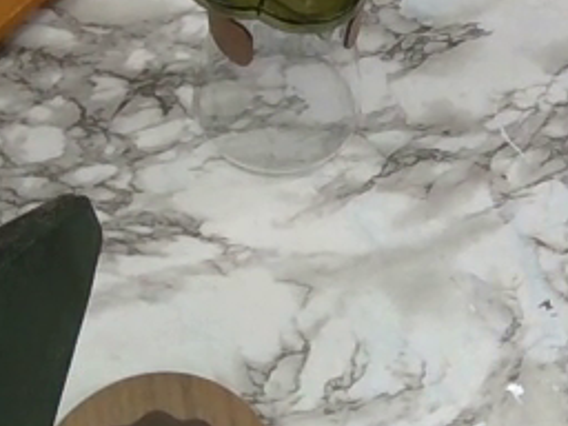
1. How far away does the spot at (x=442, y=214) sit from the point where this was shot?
~44.9 cm.
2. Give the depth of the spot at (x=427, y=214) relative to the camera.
~44.8 cm.
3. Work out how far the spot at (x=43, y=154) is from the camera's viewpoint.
~45.3 cm.
